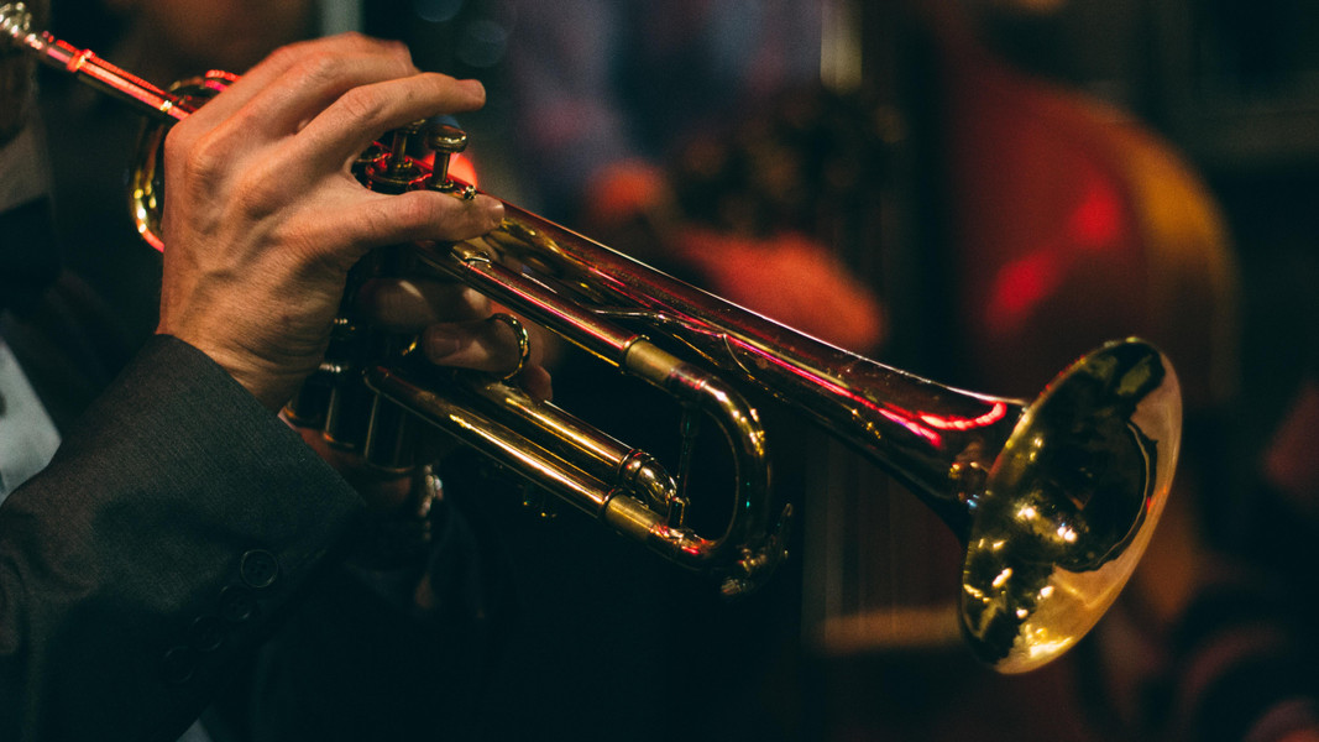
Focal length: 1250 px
The object referred to as the trumpet bell @ (1069, 507) is roughly 12.2 cm long.
The z-distance from the camera to the trumpet bell @ (1069, 507) is 42.8 cm.
